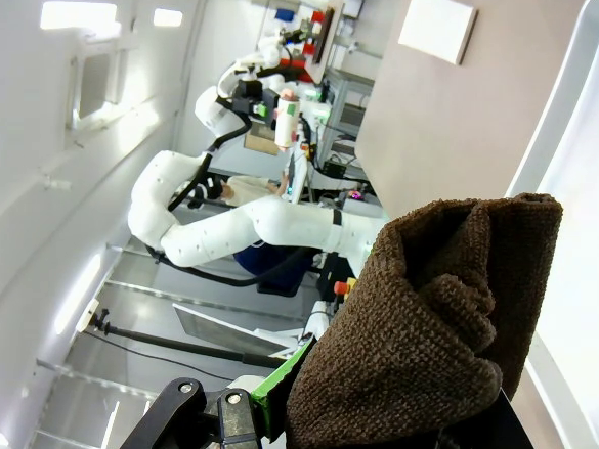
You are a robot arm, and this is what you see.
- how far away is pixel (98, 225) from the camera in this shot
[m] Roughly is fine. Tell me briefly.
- Roughly 3.4m.
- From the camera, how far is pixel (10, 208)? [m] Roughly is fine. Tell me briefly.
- It's 1.8m away.
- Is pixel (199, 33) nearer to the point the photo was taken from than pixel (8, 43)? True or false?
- False.
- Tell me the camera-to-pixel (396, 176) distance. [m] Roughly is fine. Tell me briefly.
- Estimated at 0.7m.
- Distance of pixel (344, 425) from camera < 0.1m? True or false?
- True.
